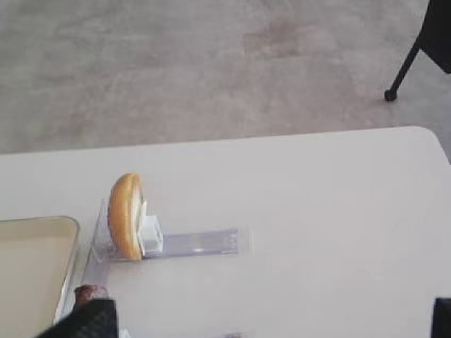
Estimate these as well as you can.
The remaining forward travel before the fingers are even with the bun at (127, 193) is 40.9 cm.
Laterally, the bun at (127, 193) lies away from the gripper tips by 15.1 cm to the left.
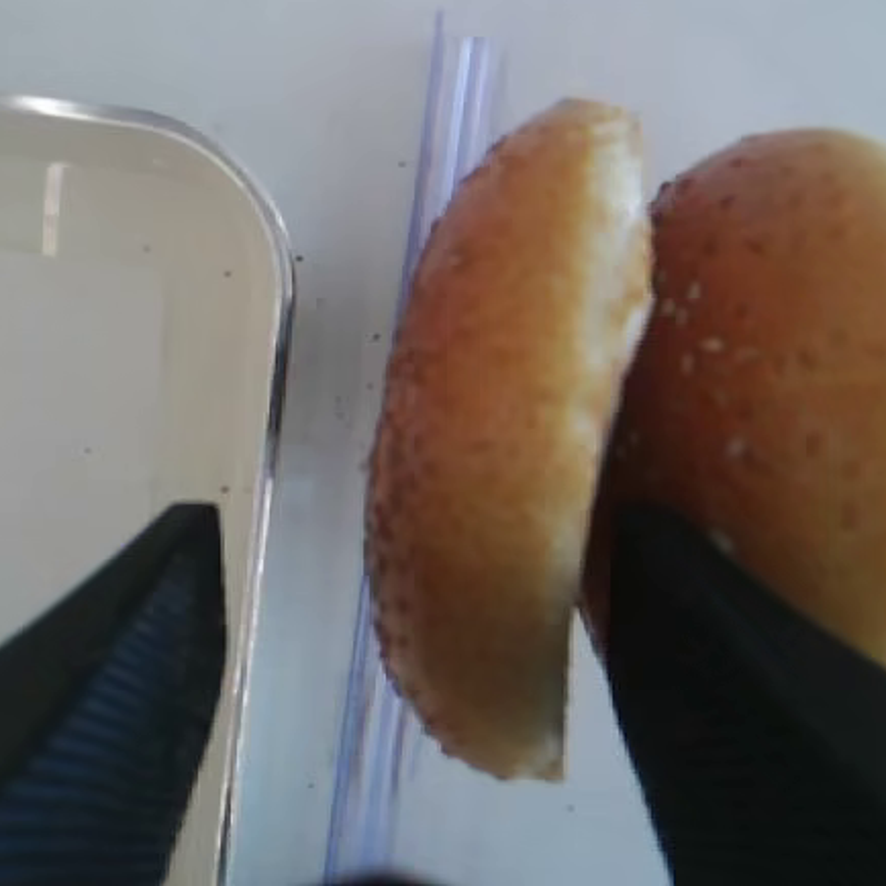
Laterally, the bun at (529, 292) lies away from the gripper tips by 1.2 cm to the right.
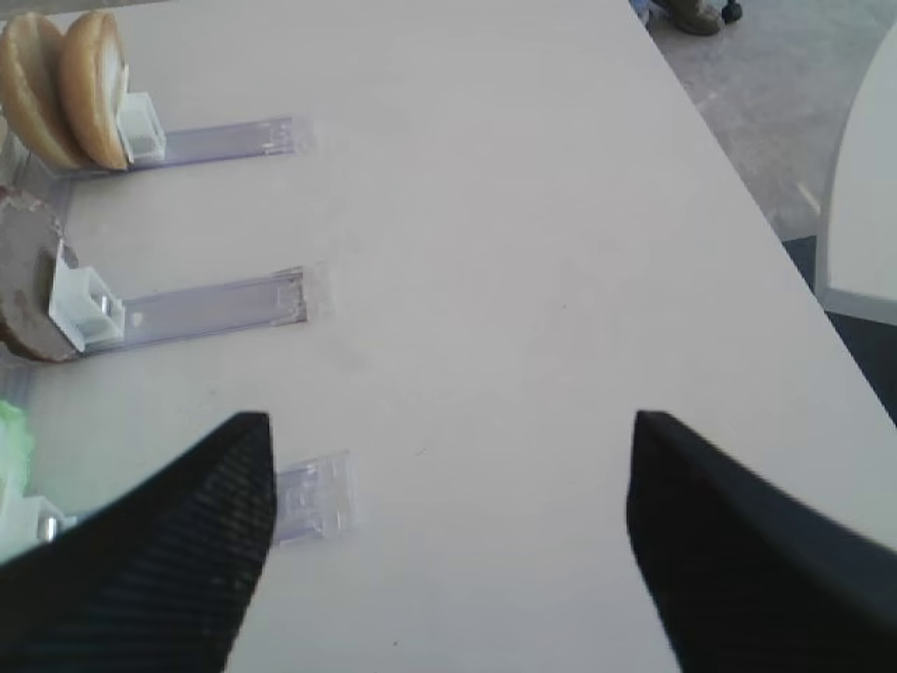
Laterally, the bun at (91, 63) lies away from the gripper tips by 21.1 cm to the left.
